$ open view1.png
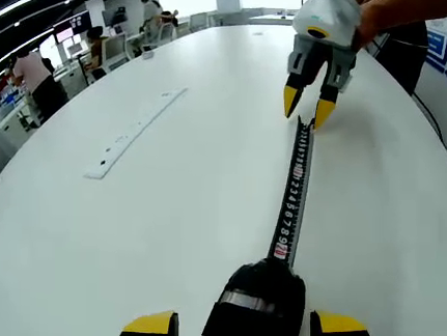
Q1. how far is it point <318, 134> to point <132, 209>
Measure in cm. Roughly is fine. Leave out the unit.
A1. 28

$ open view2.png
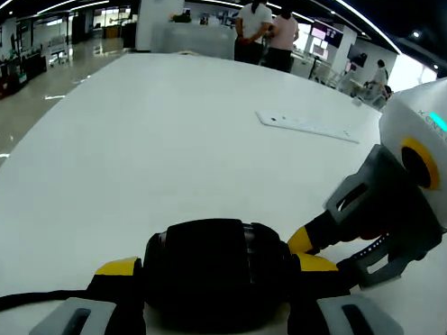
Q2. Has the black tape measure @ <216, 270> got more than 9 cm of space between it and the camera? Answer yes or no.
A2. no

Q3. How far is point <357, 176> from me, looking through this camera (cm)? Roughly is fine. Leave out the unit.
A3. 12

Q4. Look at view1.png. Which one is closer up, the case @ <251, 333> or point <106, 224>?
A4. case @ <251, 333>

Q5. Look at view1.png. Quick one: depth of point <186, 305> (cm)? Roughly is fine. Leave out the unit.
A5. 16

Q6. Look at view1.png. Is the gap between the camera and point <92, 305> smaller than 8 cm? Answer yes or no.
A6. no

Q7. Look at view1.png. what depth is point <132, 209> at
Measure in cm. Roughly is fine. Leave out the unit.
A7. 25

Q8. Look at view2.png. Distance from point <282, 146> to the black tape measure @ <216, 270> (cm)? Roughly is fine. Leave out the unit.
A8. 27

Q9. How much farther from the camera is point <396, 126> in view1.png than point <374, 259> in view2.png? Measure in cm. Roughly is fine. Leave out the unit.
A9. 22

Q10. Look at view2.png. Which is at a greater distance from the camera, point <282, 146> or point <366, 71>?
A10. point <366, 71>

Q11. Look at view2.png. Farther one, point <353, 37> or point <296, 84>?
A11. point <353, 37>

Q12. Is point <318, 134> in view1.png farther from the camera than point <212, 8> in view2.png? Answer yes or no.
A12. no

